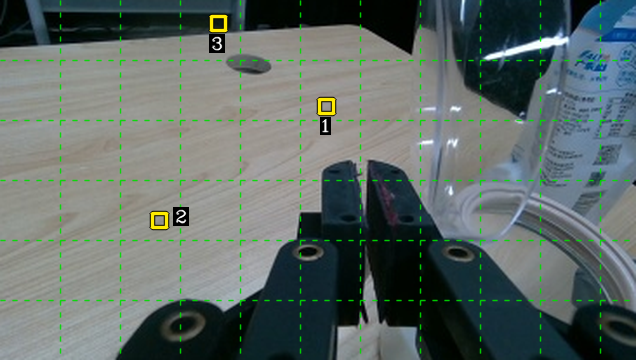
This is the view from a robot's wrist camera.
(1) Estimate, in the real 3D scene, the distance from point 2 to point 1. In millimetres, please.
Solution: Approx. 205 mm
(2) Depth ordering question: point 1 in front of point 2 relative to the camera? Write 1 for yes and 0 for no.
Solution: 0
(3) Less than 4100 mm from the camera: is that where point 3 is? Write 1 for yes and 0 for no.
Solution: 1
